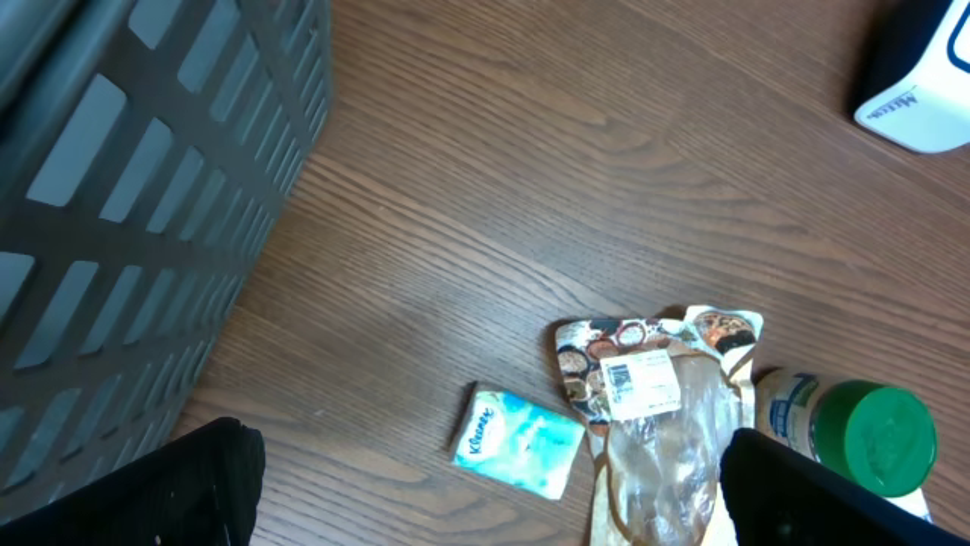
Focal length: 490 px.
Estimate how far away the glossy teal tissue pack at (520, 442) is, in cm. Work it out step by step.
Actual span ≈ 7.5 cm
Endpoints: (463, 422), (572, 461)
Span in the image = √((572 - 463)² + (461 - 422)²) = 116 px
Depth = focal length · actual span / span in the image = 490 · 7.5 / 116 = 31.7 cm
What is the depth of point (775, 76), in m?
0.393
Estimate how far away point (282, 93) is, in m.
0.207
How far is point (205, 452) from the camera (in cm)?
8.1
